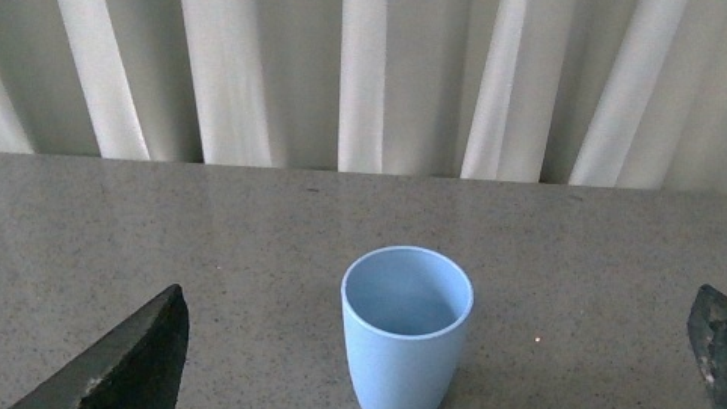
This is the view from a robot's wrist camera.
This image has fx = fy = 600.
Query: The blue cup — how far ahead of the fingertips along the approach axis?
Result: About 23.2 cm
